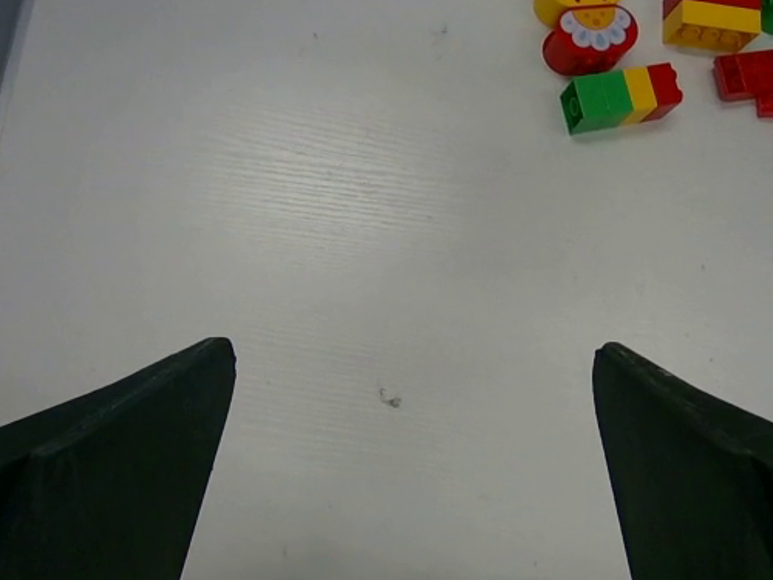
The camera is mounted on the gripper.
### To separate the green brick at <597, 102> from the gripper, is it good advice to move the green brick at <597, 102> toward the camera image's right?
yes

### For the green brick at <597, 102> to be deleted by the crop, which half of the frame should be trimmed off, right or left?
right

